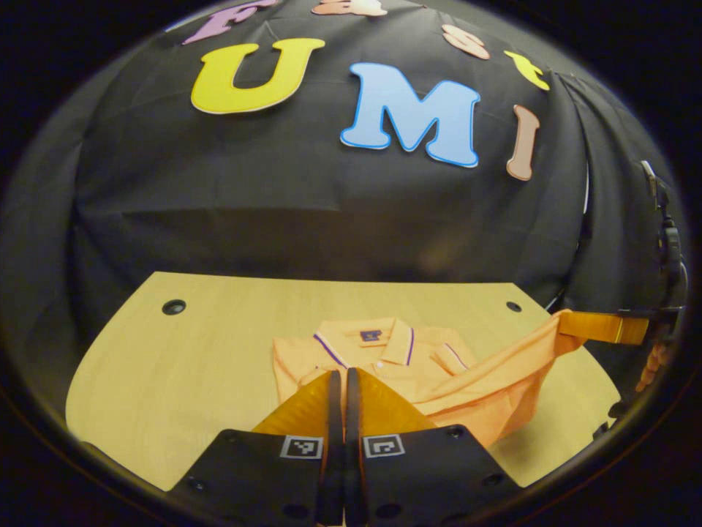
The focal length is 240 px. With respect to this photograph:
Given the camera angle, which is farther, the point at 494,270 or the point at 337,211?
the point at 494,270

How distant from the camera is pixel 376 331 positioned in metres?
0.401

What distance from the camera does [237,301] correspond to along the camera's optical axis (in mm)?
444

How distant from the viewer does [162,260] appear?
1.707 ft

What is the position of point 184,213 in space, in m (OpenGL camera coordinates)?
(-0.427, 0.151, -0.480)

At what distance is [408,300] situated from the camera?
1.740 feet

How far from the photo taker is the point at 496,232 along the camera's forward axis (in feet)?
1.990

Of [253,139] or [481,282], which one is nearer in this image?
[253,139]

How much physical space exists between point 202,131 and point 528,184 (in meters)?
0.927

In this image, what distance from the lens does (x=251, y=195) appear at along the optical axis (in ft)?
1.618

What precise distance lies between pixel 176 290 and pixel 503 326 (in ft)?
2.561

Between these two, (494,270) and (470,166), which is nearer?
(470,166)

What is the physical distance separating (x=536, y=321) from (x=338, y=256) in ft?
1.936

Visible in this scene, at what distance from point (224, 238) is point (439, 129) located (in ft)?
2.062

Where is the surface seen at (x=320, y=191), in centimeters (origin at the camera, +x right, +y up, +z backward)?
(-6.9, 19.0, -51.6)

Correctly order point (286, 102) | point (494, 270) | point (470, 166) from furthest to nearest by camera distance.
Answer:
1. point (494, 270)
2. point (470, 166)
3. point (286, 102)

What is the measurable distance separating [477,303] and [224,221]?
687mm

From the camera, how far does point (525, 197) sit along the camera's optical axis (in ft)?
1.829

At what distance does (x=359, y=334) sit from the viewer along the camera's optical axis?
39.1cm

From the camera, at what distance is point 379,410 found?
3.57 inches

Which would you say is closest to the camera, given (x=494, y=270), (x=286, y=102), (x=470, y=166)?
(x=286, y=102)

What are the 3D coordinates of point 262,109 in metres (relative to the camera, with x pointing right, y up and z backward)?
(-0.200, 0.410, -0.404)

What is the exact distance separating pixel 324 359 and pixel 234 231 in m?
0.409
